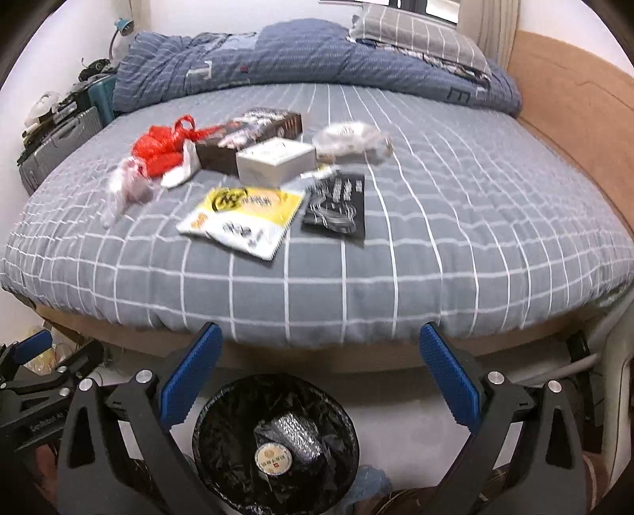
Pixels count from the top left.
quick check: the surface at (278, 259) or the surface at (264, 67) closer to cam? surface at (278, 259)
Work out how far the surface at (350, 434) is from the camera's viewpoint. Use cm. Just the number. 31.9
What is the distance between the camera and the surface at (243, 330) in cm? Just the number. 20.4
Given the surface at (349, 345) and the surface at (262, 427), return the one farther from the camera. surface at (262, 427)
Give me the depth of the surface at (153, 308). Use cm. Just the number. 19.6
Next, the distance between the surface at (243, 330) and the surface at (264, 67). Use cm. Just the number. 96.3
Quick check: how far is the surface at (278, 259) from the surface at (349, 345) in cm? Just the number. 10.5
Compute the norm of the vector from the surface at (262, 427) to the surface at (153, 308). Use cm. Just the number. 47.3
